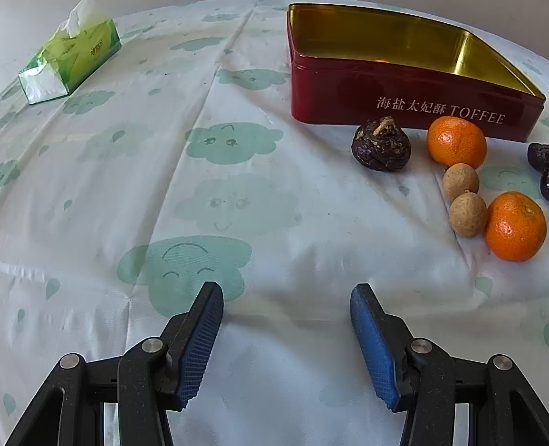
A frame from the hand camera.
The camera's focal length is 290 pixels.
| pixel column 393, row 54 observed depth | 28.2 cm. |
| relative depth pixel column 464, row 7 wrt pixel column 353, row 255 | 32.2 cm. |
| pixel column 159, row 168 distance from viewpoint | 17.8 cm. |
